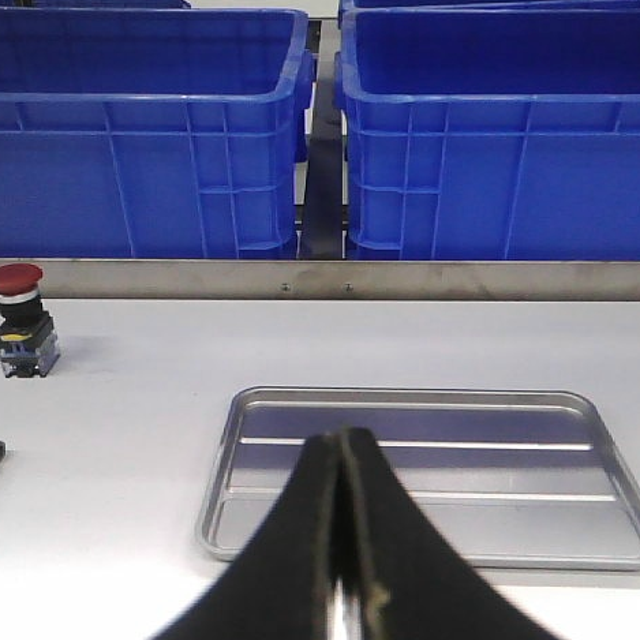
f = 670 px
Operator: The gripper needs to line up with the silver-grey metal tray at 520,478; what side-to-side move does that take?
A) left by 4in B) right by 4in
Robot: B
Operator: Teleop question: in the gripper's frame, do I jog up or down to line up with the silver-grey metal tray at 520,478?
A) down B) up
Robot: A
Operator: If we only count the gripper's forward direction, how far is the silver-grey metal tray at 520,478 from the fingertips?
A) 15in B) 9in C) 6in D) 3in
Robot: B
